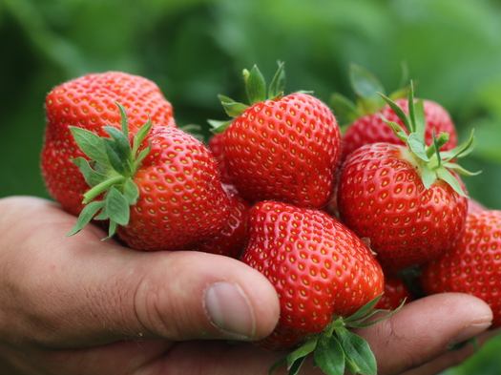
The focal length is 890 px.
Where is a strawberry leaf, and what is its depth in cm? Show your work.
Location: (365, 90)
Opposite edges: (355, 64), (374, 112)
Size in pixels = √((374 - 355)² + (112 - 64)²) = 52 px
Actual size ≈ 1.7 cm
Distance from the camera = focal length × actual size / size in pixels = 890 × 1.7 / 52 = 29.1 cm
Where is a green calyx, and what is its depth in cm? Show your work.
Location: (110, 173)
Opposite edges: (108, 238), (120, 105)
Size in pixels = √((120 - 108)² + (238 - 105)²) = 134 px
Actual size ≈ 3.3 cm
Distance from the camera = focal length × actual size / size in pixels = 890 × 3.3 / 134 = 21.9 cm
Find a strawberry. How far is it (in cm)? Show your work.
Location: (404, 193)
Opposite edges: (396, 271), (411, 90)
Size in pixels = √((411 - 396)² + (271 - 90)²) = 182 px
Actual size ≈ 5.0 cm
Distance from the camera = focal length × actual size / size in pixels = 890 × 5.0 / 182 = 24.5 cm
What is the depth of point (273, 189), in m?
0.248
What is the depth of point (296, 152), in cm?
24.4
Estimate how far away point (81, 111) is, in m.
0.249
